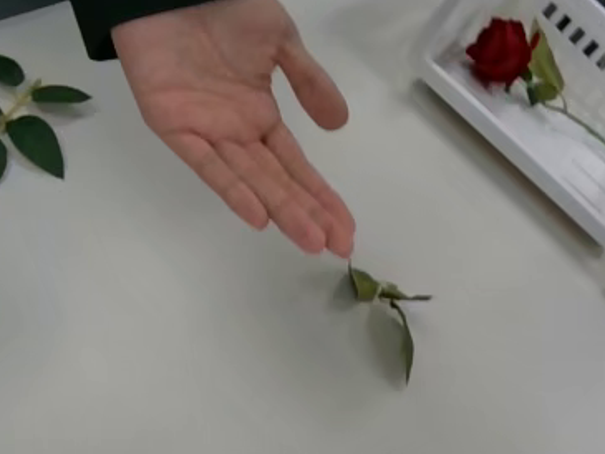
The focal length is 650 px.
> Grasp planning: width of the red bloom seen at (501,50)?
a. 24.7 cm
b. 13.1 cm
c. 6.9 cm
c
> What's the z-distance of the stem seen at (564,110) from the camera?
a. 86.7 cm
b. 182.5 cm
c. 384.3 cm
a
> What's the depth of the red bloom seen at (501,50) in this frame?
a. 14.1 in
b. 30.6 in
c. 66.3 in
b
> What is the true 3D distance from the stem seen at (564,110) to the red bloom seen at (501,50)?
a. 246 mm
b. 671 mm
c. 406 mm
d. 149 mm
d
